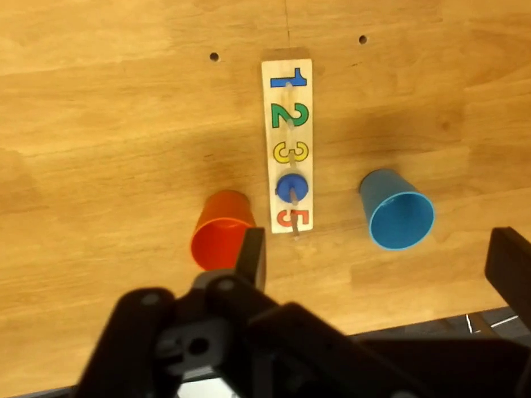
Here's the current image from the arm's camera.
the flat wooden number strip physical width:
5.5 cm
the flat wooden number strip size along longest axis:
21.0 cm
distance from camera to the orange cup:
53.0 cm
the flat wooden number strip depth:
48.7 cm
